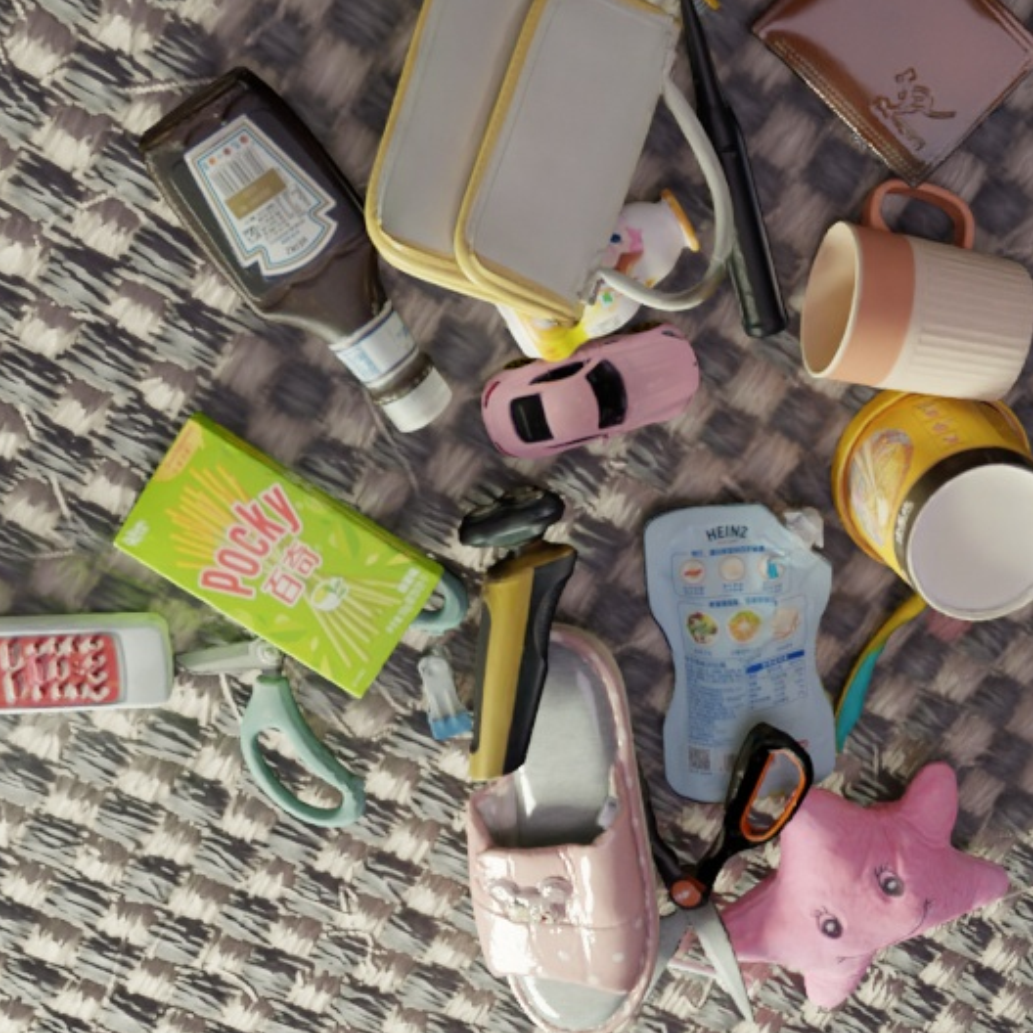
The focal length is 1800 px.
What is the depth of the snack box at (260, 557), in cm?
97.2
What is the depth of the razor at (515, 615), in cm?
99.9
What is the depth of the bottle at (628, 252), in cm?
93.9
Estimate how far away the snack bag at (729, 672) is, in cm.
106.9
